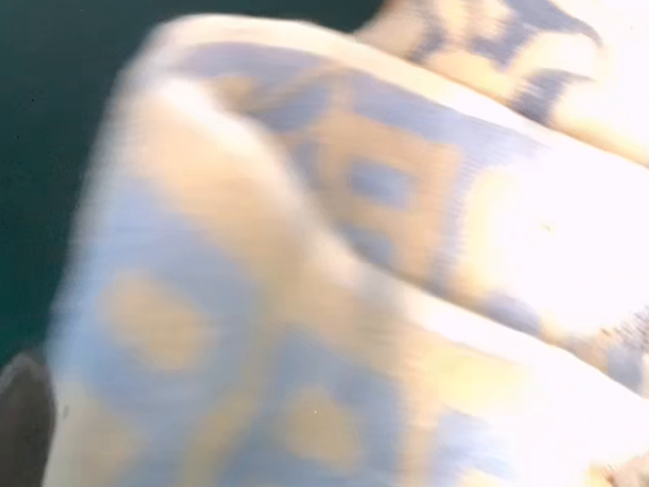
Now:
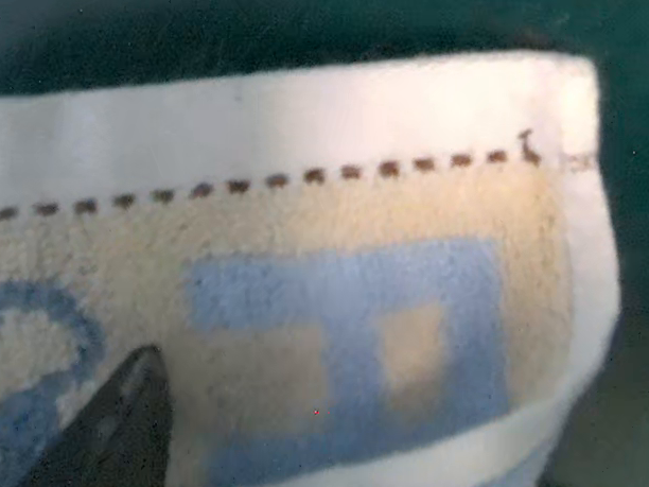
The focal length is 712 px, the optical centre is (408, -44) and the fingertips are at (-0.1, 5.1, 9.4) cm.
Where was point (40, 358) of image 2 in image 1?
[591, 60]
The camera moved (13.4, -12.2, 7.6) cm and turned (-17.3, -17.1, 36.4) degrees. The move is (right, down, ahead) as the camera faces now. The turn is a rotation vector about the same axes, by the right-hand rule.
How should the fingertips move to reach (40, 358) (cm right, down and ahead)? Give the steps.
Same point in image 1: (591, 60)
Lens distortion: small
Corrected for the turn = (591, 60) rotated by (17.3, 17.1, -36.4) degrees = (799, -370)
Parallax in x = 799 - 40 = 759 px
Pixels from centre = 799 - 408 = 391 px
Depth = (focal length · move right - pixels from centre · move ahead) / parallax = (712 · 13.4 - 391 · 7.6) / 759 = (9540.8 - 2971.6) / 759 = 6569.2 / 759 = 8.7 cm
Right of the camera ≈ -4.5 cm
Down from the camera ≈ 4.5 cm
From the fingertips = (right, down, depth) - fingertips = (-4.5, 4.5, 8.7) - (-0.1, 5.1, 9.4) = (-4.4, -0.6, -0.7) cm
Between the fingers? maybe
